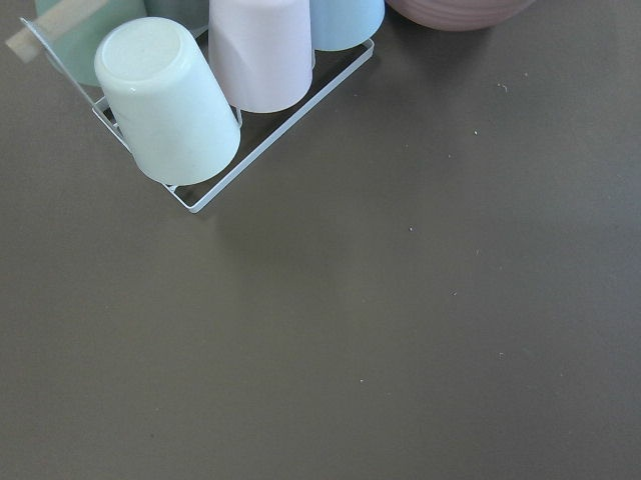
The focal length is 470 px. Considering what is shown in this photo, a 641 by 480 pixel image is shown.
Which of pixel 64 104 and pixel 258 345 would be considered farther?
pixel 64 104

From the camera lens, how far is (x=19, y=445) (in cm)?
35.6

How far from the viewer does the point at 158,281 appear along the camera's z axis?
0.386 metres

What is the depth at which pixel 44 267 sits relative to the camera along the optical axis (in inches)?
15.16

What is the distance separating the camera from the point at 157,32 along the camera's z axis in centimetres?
25.6

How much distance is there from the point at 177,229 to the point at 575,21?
1.394ft

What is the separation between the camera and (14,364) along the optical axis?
0.368 m

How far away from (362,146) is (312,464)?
267 mm

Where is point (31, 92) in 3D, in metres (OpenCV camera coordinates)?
(-0.261, -0.136, 0.418)

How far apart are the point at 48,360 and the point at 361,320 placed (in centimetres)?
25.2

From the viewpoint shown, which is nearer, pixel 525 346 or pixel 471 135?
pixel 525 346

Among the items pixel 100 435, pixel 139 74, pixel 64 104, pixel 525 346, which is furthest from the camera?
pixel 64 104

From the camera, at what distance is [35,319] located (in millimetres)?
376

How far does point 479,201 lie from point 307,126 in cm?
16.6

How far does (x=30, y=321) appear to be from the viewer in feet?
1.232

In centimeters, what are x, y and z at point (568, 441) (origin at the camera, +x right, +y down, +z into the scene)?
(19.6, 15.8, 36.8)

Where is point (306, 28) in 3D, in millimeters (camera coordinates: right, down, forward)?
(-9, -136, 296)

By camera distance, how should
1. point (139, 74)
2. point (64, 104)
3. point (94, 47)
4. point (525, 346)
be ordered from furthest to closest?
point (64, 104), point (525, 346), point (94, 47), point (139, 74)

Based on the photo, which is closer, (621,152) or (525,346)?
(525,346)

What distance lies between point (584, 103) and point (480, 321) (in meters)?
0.230

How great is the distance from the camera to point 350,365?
0.376 metres

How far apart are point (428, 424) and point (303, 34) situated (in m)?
0.301

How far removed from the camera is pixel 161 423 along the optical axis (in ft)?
1.188
